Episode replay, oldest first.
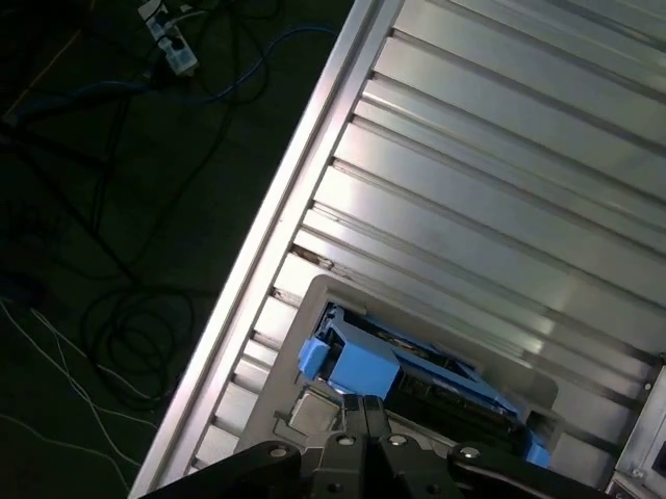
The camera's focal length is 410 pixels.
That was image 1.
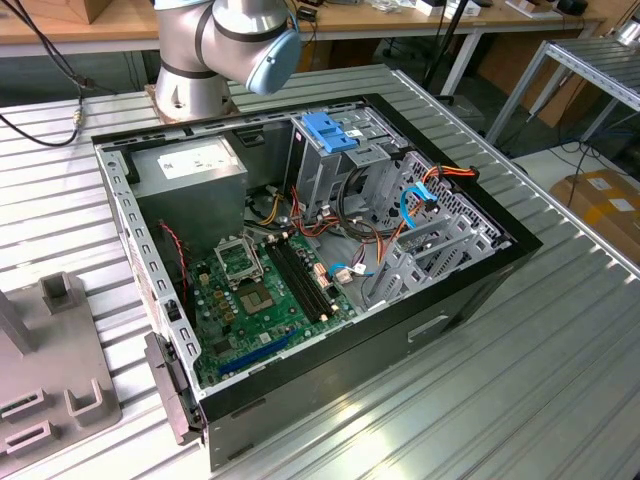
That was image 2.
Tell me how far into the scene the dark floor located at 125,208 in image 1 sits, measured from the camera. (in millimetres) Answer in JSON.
{"answer_mm": 1191}
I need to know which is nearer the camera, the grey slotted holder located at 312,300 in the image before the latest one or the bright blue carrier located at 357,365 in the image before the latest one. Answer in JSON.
{"answer": "bright blue carrier"}
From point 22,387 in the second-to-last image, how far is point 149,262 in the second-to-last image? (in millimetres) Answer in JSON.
{"answer_mm": 546}
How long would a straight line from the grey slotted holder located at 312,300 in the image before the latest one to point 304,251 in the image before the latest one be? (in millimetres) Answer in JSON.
{"answer_mm": 44}
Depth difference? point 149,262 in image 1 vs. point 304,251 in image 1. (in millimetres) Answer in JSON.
{"answer_mm": 841}
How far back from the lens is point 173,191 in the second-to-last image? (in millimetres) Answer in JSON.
{"answer_mm": 1188}
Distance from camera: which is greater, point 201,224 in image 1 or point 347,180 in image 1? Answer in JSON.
{"answer": "point 201,224 in image 1"}
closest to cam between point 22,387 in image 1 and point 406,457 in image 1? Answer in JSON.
{"answer": "point 406,457 in image 1"}
